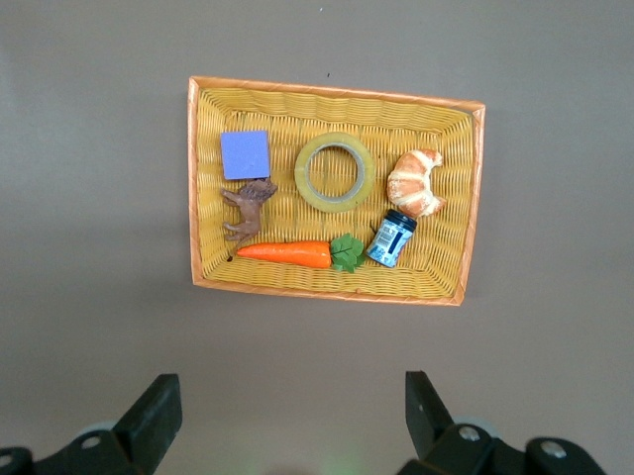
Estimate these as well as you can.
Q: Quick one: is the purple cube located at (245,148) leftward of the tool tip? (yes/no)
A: yes
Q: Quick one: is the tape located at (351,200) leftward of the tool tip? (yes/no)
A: no
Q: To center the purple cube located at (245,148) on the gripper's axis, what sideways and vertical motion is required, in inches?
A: left 3.3 in / up 5.4 in
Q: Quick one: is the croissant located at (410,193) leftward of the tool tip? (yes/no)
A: no
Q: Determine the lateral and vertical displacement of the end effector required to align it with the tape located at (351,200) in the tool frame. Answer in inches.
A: right 2.3 in / up 2.7 in
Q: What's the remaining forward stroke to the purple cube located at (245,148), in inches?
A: 14.0 in
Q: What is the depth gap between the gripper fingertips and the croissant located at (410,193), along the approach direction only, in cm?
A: 38.4 cm
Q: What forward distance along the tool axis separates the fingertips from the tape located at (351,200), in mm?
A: 394 mm
